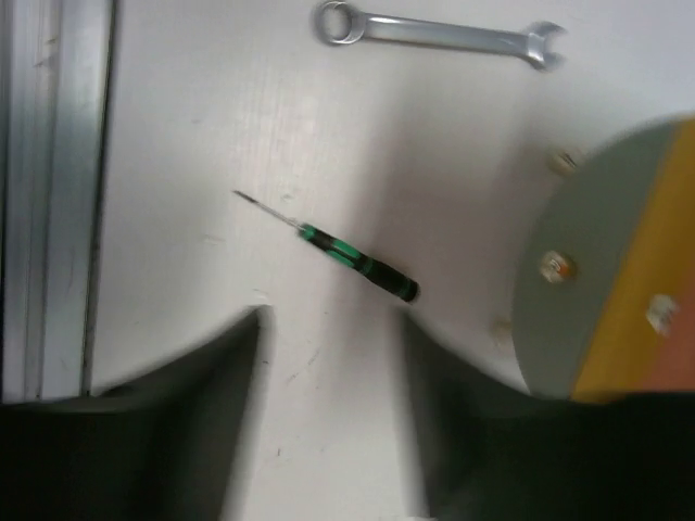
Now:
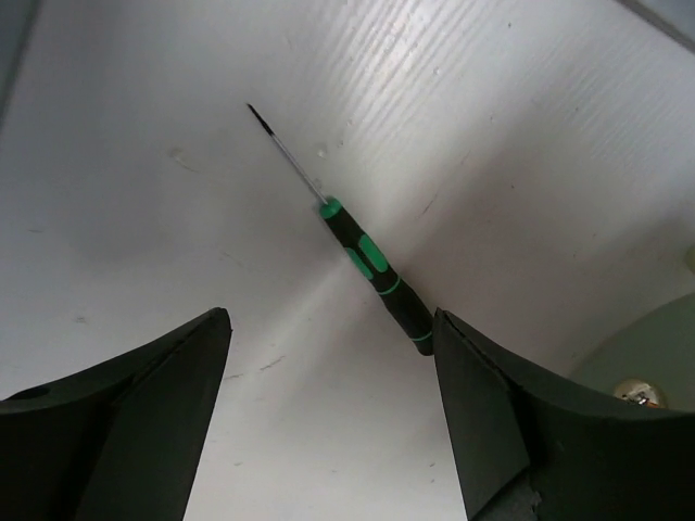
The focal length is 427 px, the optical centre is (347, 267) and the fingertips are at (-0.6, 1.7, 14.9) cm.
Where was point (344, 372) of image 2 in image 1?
[366, 340]
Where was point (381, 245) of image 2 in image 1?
[350, 241]
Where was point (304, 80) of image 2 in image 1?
[261, 164]
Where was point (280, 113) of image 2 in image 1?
[256, 188]
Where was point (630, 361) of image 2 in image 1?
[544, 242]
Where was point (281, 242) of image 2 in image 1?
[286, 266]
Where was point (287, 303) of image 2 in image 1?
[306, 306]
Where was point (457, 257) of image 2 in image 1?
[401, 229]
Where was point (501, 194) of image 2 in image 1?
[407, 180]
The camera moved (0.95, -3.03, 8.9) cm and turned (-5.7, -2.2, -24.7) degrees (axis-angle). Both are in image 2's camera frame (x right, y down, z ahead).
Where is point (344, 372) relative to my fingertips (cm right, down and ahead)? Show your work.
Match in image 1: (366, 340)
Lens distortion: small
Corrected for the turn = (366, 340) rotated by (5.7, 2.2, 24.7) degrees = (359, 303)
Parallax in y = 303 - 372 = -69 px
Pixels from centre = 303 - 267 = 36 px
Depth = (focal length * move down - pixels from centre * move ahead) / parallax = (427 * (-3.03) - 36 * 8.9) / (-69) = (-1293.81 - 320.4) / (-69) = -1614.21 / (-69) = 23.4 cm
Right of the camera = (x - centre x) * depth / focal length = (344 - 347) * 23.4 / 427 = -0.2 cm
Down from the camera = (y - centre y) * depth / focal length = (372 - 267) * 23.4 / 427 = 5.8 cm
From the fingertips = (right, down, depth) - fingertips = (-0.2, 5.8, 23.4) - (-0.6, 1.7, 14.9) = (0.4, 4.1, 8.5) cm
Between the fingers? no
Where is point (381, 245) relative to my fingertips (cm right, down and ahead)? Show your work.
Match in image 1: (350, 241)
Lens distortion: small
Corrected for the turn = (350, 241) rotated by (5.7, 2.2, 24.7) degrees = (386, 206)
Parallax in y = 206 - 245 = -39 px
Pixels from centre = 206 - 267 = -61 px
Depth = (focal length * move down - pixels from centre * move ahead) / parallax = (427 * (-3.03) - (-61) * 8.9) / (-39) = (-1293.81 - (-542.9)) / (-39) = -750.91 / (-39) = 19.3 cm
Right of the camera = (x - centre x) * depth / focal length = (381 - 347) * 19.3 / 427 = 1.5 cm
Down from the camera = (y - centre y) * depth / focal length = (245 - 267) * 19.3 / 427 = -1.0 cm
From the fingertips = (right, down, depth) - fingertips = (1.5, -1.0, 19.3) - (-0.6, 1.7, 14.9) = (2.1, -2.7, 4.4) cm
Between the fingers? no
